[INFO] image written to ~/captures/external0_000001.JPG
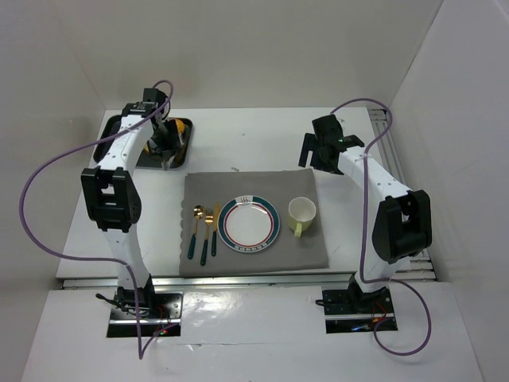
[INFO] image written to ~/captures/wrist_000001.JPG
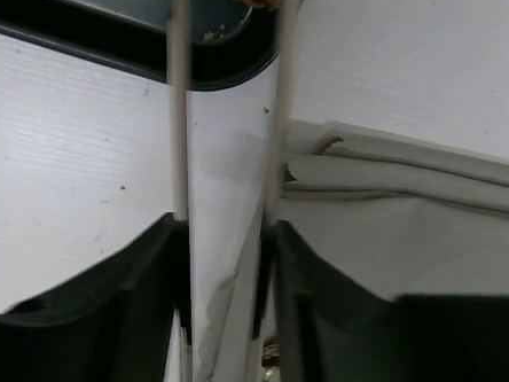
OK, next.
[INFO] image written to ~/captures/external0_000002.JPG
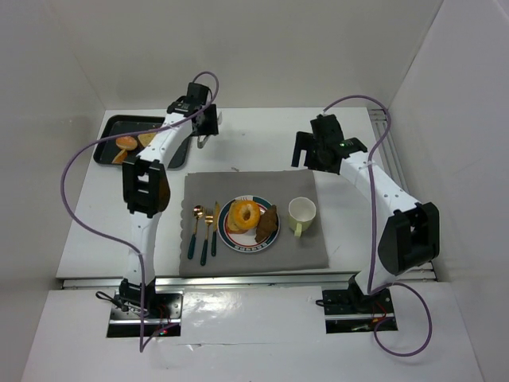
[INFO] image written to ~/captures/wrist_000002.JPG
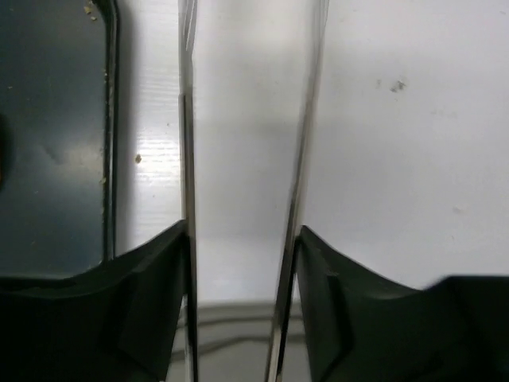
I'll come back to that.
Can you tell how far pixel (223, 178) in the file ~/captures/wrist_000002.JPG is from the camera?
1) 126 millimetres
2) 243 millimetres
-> 2)
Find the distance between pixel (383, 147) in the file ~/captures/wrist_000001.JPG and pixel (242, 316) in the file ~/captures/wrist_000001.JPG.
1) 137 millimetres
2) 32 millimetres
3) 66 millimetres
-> 1)
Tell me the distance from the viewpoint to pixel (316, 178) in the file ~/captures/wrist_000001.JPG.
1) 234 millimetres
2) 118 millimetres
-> 1)
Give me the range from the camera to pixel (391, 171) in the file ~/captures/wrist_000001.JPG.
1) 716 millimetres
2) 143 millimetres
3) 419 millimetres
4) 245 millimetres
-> 4)
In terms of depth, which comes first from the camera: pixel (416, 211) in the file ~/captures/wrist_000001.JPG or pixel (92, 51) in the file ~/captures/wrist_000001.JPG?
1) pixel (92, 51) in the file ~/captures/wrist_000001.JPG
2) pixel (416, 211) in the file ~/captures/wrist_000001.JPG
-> 1)
